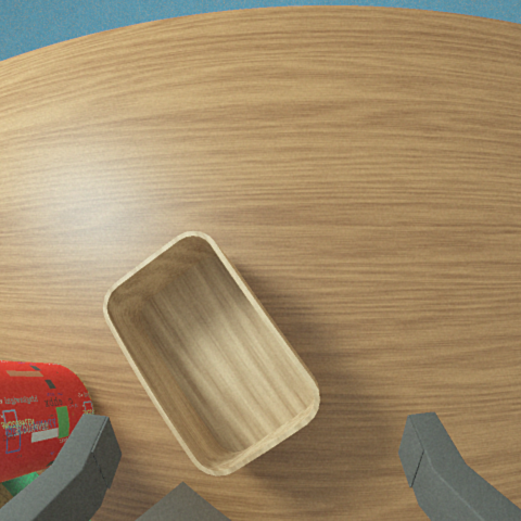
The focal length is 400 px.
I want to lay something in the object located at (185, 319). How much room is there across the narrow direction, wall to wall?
7.3 cm

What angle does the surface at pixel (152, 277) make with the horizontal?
90°

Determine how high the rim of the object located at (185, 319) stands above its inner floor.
4.7 cm

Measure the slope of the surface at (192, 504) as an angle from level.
90°

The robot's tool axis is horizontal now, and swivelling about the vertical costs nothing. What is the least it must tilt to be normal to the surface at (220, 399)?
90°

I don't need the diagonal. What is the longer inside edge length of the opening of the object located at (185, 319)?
11.9 cm

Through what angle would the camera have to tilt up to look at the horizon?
74°

